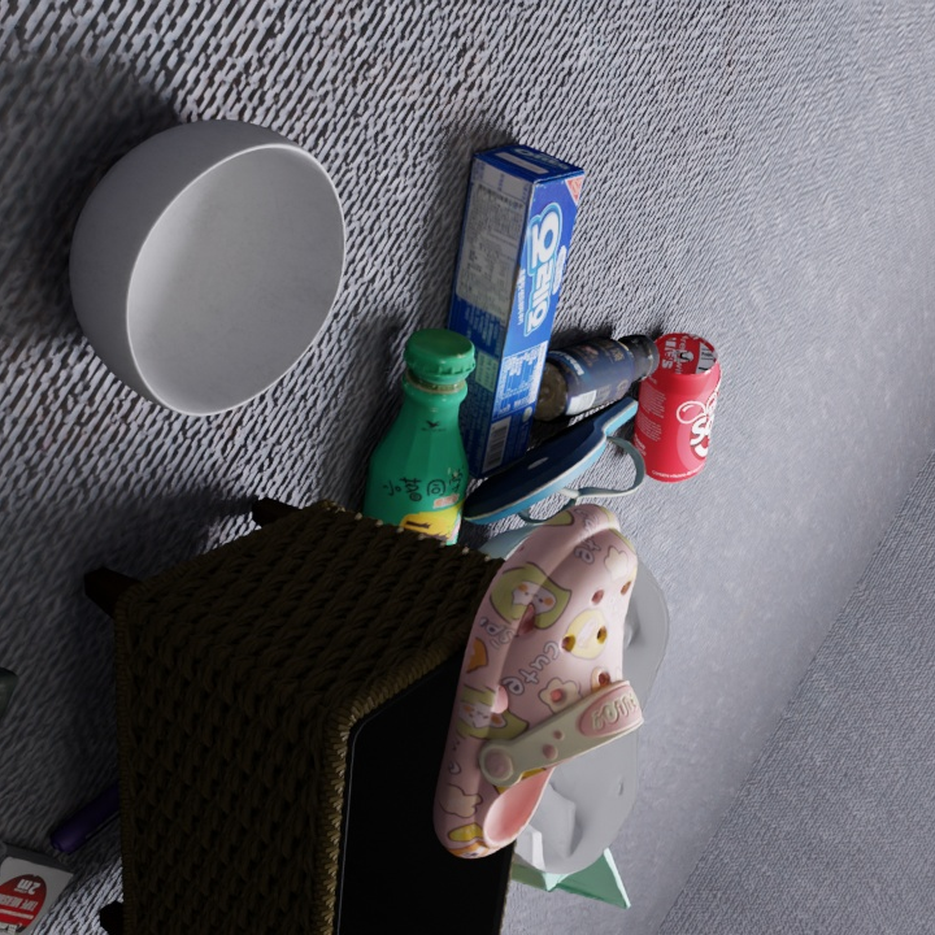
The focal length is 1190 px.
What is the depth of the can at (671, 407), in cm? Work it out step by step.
Edge pixels: (685, 332), (662, 482)
True size ≈ 14.6 cm
Size in pixels = √((685 − 662)² + (482 − 332)²) = 152 px
Depth = focal length × true size / size in pixels = 1190 × 14.6 / 152 = 114.3 cm
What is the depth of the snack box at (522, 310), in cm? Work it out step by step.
Edge pixels: (532, 148), (473, 475)
True size ≈ 22.6 cm
Size in pixels = √((532 − 473)² + (475 − 148)²) = 332 px
Depth = focal length × true size / size in pixels = 1190 × 22.6 / 332 = 81.0 cm
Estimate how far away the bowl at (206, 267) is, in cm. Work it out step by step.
Edge pixels: (205, 121), (205, 416)
True size ≈ 13.6 cm
Size in pixels = 416 − 121 = 295 px
Depth = focal length × true size / size in pixels = 1190 × 13.6 / 295 = 54.9 cm
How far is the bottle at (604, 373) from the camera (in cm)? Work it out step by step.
Edge pixels: (538, 392), (659, 356)
True size ≈ 10.3 cm
Size in pixels = √((659 − 538)² + (392 − 356)²) = 126 px
Depth = focal length × true size / size in pixels = 1190 × 10.3 / 126 = 97.3 cm
